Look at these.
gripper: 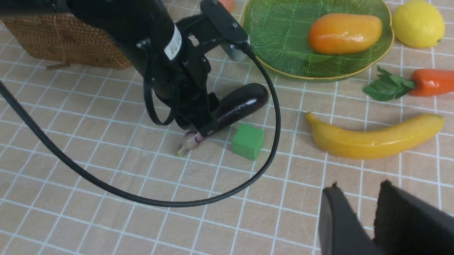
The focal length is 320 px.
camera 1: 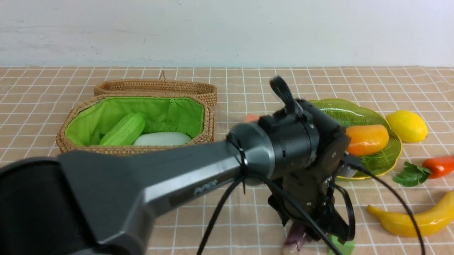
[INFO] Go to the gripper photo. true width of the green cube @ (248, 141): 1.8 inches
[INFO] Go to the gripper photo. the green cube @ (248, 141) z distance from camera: 17.2 inches
